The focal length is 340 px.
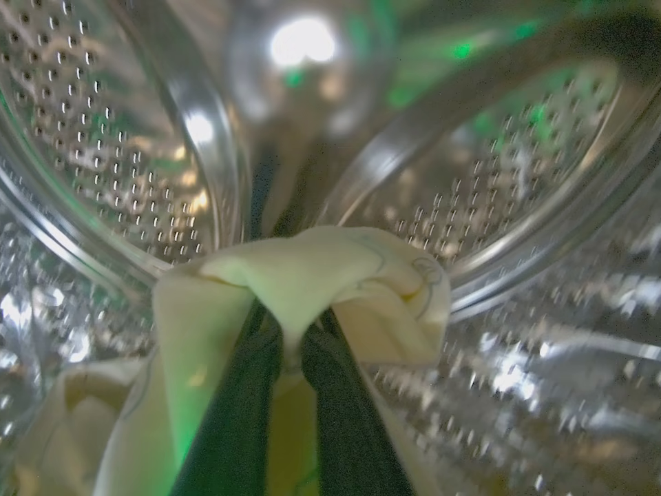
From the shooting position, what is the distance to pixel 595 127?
22.7 cm

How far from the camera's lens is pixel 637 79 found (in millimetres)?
209

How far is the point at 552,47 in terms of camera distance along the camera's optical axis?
209mm

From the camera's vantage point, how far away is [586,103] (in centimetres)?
22.2

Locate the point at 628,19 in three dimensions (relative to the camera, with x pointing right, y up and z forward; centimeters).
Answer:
(16.8, 12.8, 19.2)

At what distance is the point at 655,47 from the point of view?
0.195 metres

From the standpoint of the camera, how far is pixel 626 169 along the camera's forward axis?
22.0 centimetres

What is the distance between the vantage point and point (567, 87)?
0.220 meters

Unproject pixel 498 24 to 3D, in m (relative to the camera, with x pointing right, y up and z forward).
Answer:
(0.094, 0.126, 0.192)

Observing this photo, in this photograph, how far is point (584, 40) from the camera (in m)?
0.204

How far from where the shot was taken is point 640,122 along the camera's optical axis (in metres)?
0.212
